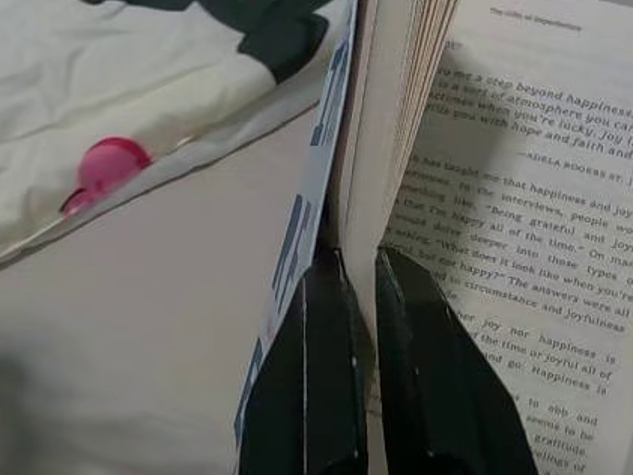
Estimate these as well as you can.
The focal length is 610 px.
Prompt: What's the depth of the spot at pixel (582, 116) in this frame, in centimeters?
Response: Looks like 16.7cm.

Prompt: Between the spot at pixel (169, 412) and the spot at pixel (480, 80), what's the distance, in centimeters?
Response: I'd say 29.1cm.

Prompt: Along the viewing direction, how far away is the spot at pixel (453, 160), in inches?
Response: It's 6.6in away.

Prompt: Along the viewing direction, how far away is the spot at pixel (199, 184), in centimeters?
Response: Estimated at 45.8cm.

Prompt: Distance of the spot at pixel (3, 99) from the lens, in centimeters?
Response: Roughly 41.5cm from the viewpoint.

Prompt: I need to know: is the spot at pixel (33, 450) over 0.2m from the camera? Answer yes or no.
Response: yes

